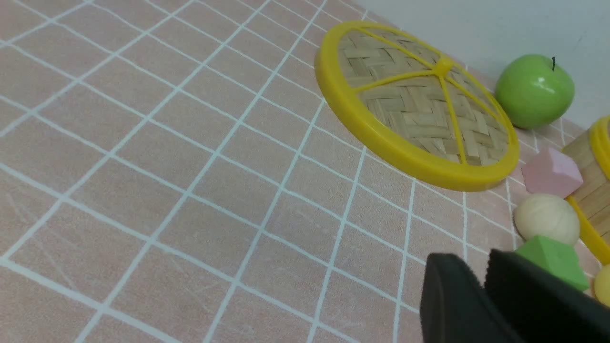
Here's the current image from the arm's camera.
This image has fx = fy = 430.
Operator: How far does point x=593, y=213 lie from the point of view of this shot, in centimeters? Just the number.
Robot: 40
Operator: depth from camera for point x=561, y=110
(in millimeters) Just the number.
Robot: 469
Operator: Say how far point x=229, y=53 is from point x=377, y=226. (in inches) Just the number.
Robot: 7
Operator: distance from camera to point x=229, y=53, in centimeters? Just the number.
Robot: 34
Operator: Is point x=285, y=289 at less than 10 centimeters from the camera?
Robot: no
